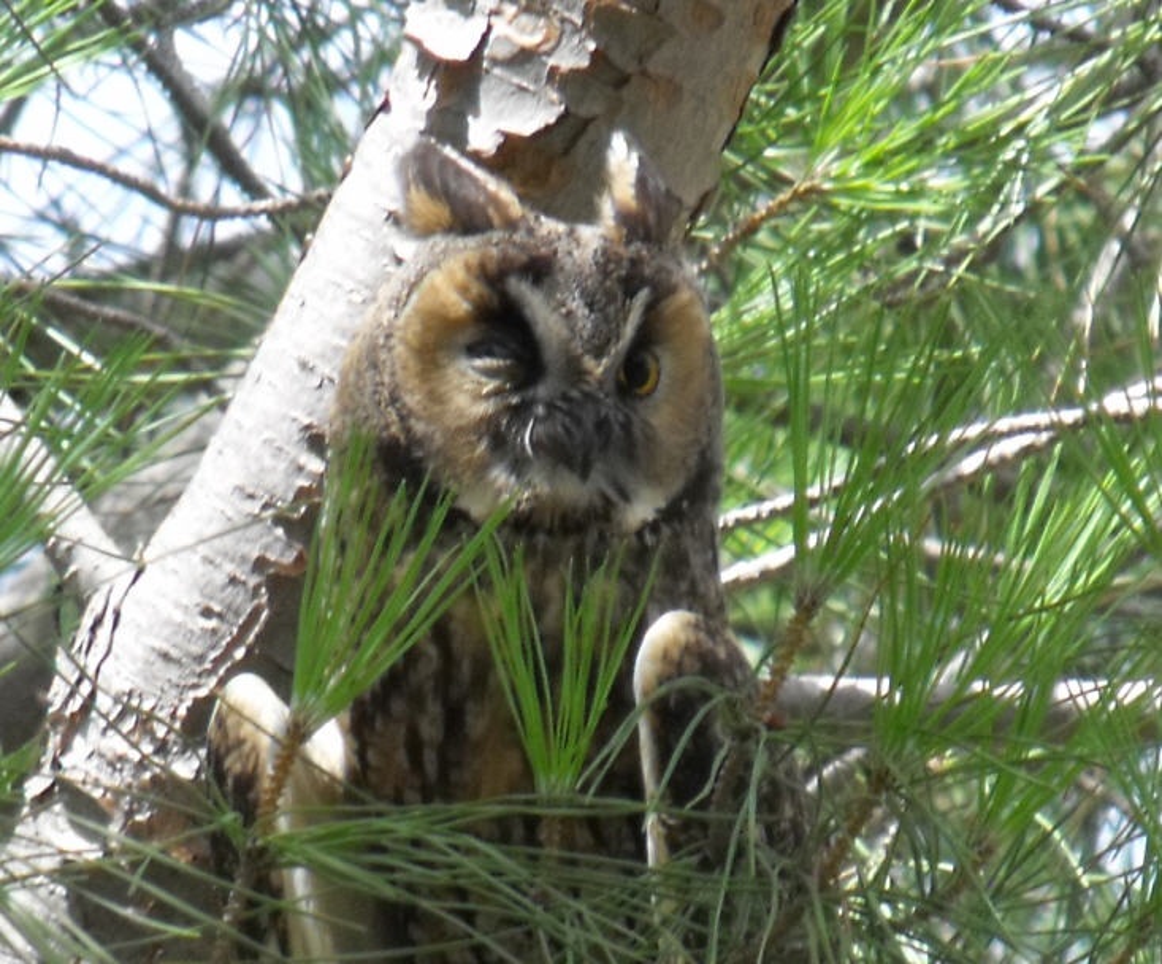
From the image, the width of the long-eared owl near (x=571, y=490) is estimated at 4.4 inches.
Judging by eye, the long-eared owl near (x=571, y=490) is 28.5 inches from the camera.
